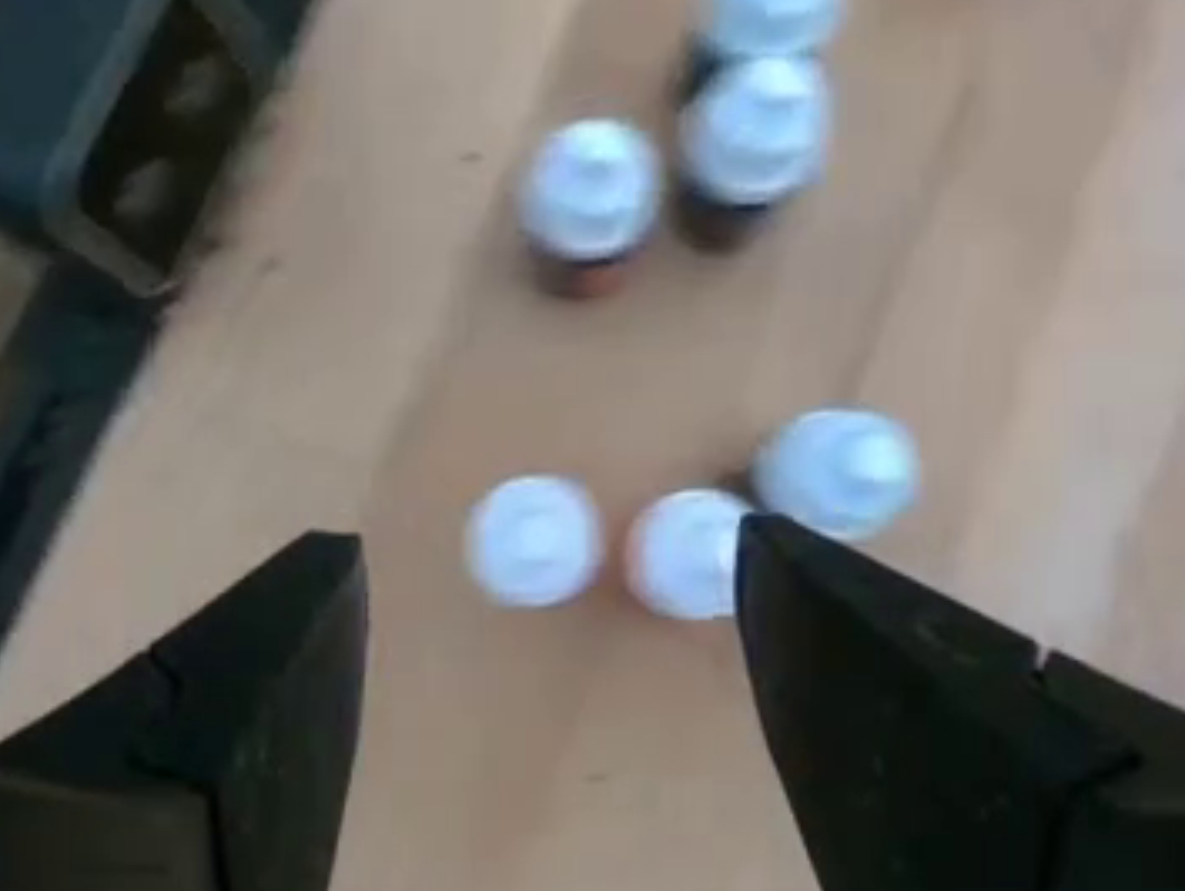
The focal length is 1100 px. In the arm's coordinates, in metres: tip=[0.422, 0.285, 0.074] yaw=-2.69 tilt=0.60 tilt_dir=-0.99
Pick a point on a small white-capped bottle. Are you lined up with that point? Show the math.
Small white-capped bottle: pixel (835, 470)
Spot straight below the gripper: (554, 576)
Offset right in the picture ≈ 0.037 m
Offset up in the picture ≈ 0.013 m
Picture right, in the arm's axes = (cos(yaw), sin(yaw)) = (cos(-2.69), sin(-2.69)) = (-0.900, -0.436)
Picture up, in the arm's axes = (-sin(yaw), cos(yaw)) = (0.436, -0.900)
Move = offset right · picture right + offset up · picture up = 0.037 · (-0.900, -0.436) + 0.013 · (0.436, -0.900) = (-0.028, -0.028) m
Target = tip + move = (0.422, 0.285) + (-0.028, -0.028) = (0.394, 0.257) m
Length of the move = √((-0.028)² + (-0.028)²) = 0.040 m
Lined up (within 0.02 m)? 0.040 ≥ 0.02, so no
